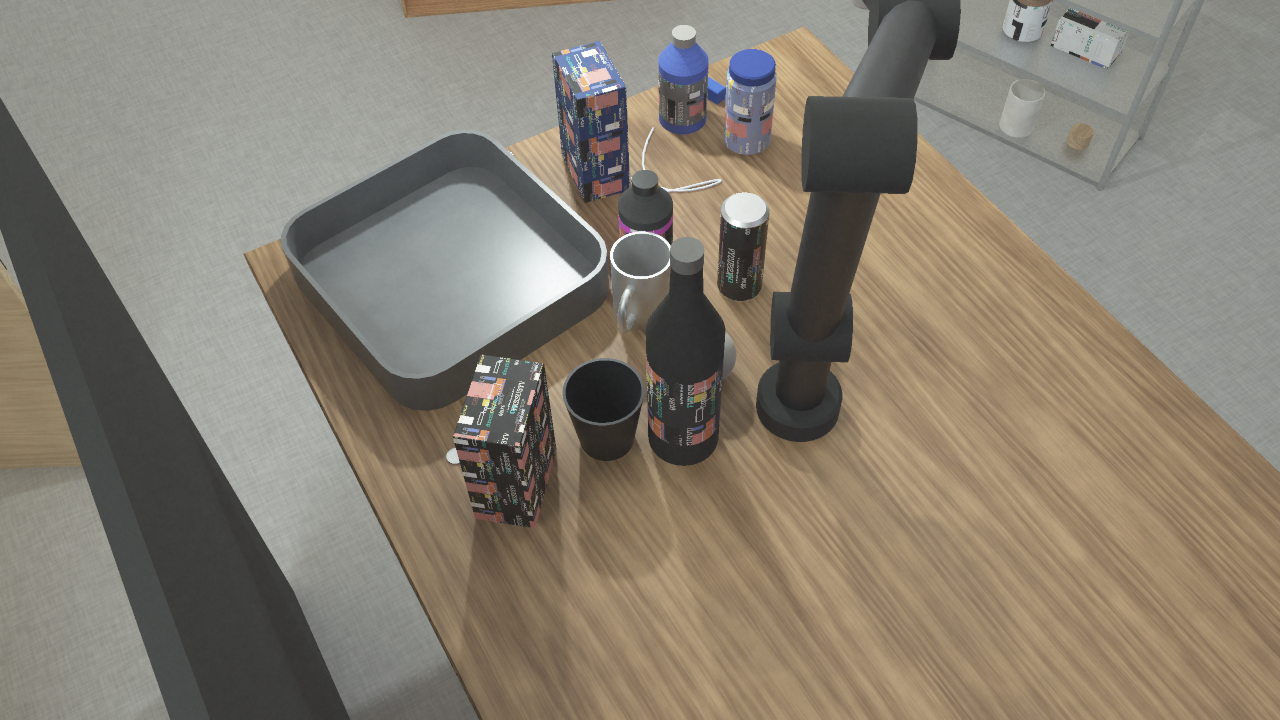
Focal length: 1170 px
real distance the box located at (592,120) to the bottle located at (683,83):
17 cm
the mug located at (635,290) observed depth:
129 cm
the bottle located at (683,83) depth estimate:
147 cm
which nearer the point at (562,516) vs the point at (385,236):
The point at (562,516)
camera range to the box located at (592,120):
137 cm
depth to the point at (912,30):
101 cm
